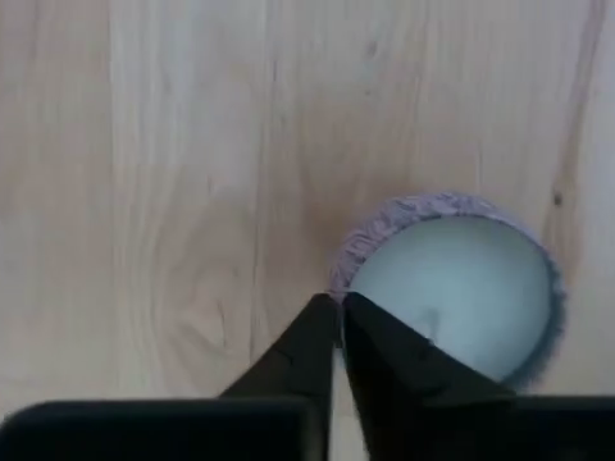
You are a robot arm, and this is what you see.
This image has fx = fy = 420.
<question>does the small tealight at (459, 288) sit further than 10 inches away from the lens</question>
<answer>No</answer>
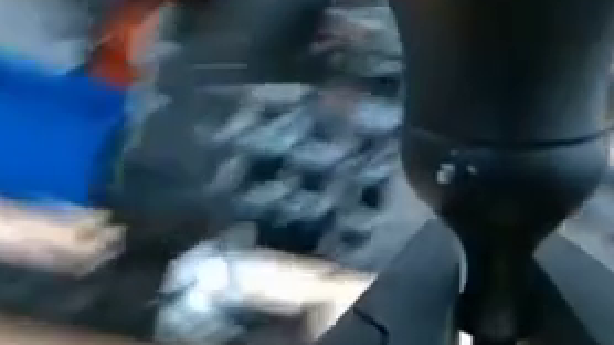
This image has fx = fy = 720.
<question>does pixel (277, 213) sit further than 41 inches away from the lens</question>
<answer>Yes</answer>
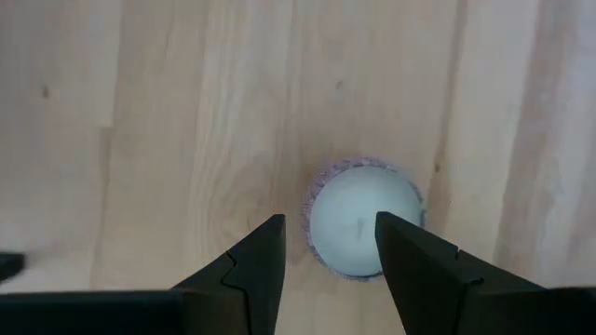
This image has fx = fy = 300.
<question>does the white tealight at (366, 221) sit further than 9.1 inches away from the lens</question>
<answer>No</answer>
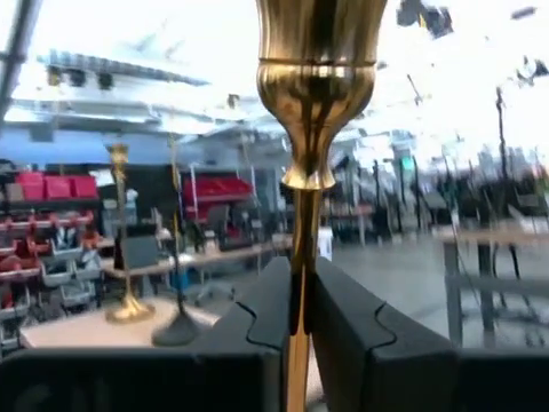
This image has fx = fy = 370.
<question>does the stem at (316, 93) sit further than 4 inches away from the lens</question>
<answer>No</answer>
